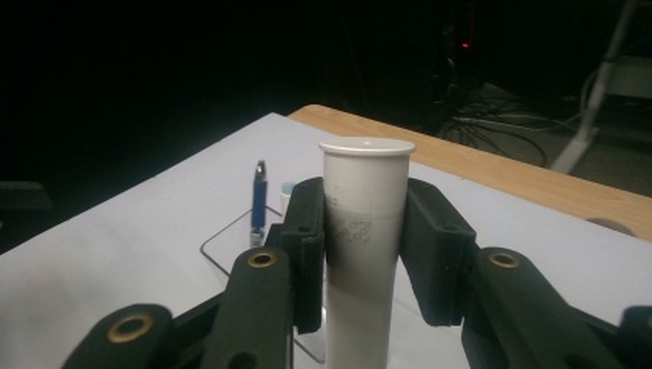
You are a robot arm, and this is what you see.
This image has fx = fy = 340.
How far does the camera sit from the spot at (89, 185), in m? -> 0.823 meters.
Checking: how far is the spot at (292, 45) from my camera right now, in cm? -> 126.1 centimeters.
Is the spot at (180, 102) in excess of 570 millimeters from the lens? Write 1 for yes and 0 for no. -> 1
